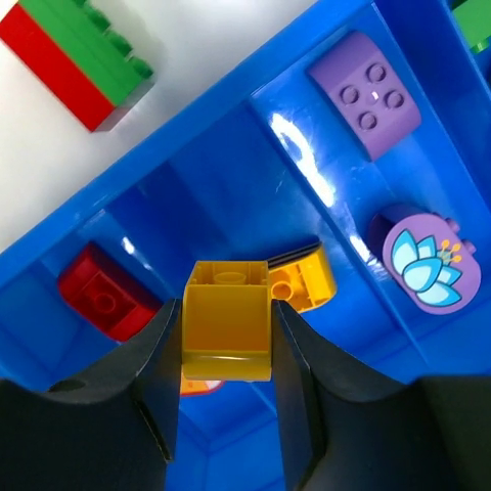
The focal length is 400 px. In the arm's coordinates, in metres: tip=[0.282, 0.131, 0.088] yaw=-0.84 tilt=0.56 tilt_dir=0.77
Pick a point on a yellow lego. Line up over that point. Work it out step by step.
Yellow lego: at (225, 309)
Going straight down, the gripper lands at: (227, 309)
Error right in the picture ≈ 0.000 m
Error up in the picture ≈ 0.003 m
Picture right, in the arm's axes = (cos(yaw), sin(yaw)) = (cos(-0.84), sin(-0.84)) = (0.667, -0.745)
Picture up, in the arm's axes = (-sin(yaw), cos(yaw)) = (0.745, 0.667)
Move = error right × picture right + error up × picture up = 0.000 × (0.667, -0.745) + 0.003 × (0.745, 0.667) = (0.002, 0.002) m
New position = tip + move = (0.282, 0.131) + (0.002, 0.002) = (0.284, 0.133) m
Length of the move = √(0.002² + 0.002²) = 0.003 m
Lined up before the move (within 0.02 m)? 0.003 < 0.02, so yes
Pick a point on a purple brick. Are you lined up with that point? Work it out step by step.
Purple brick: at (355, 74)
Going straight down, the gripper lands at: (227, 309)
Error right in the picture ≈ 0.062 m
Error up in the picture ≈ 0.090 m
Picture right, in the arm's axes = (cos(yaw), sin(yaw)) = (cos(-0.84), sin(-0.84)) = (0.667, -0.745)
Picture up, in the arm's axes = (-sin(yaw), cos(yaw)) = (0.745, 0.667)
Move = error right × picture right + error up × picture up = 0.062 × (0.667, -0.745) + 0.090 × (0.745, 0.667) = (0.108, 0.014) m
New position = tip + move = (0.282, 0.131) + (0.108, 0.014) = (0.390, 0.145) m
Length of the move = √(0.108² + 0.014²) = 0.109 m
Lined up (within 0.02 m)? 0.109 ≥ 0.02, so no
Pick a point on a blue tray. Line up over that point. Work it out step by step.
Blue tray: at (260, 171)
Going straight down, the gripper lands at: (227, 309)
Error right in the picture ≈ 0.016 m
Error up in the picture ≈ 0.041 m
Picture right, in the arm's axes = (cos(yaw), sin(yaw)) = (cos(-0.84), sin(-0.84)) = (0.667, -0.745)
Picture up, in the arm's axes = (-sin(yaw), cos(yaw)) = (0.745, 0.667)
Move = error right × picture right + error up × picture up = 0.016 × (0.667, -0.745) + 0.041 × (0.745, 0.667) = (0.041, 0.015) m
New position = tip + move = (0.282, 0.131) + (0.041, 0.015) = (0.323, 0.146) m
Length of the move = √(0.041² + 0.015²) = 0.044 m
Lined up before the move (within 0.02 m)? 0.044 ≥ 0.02, so no
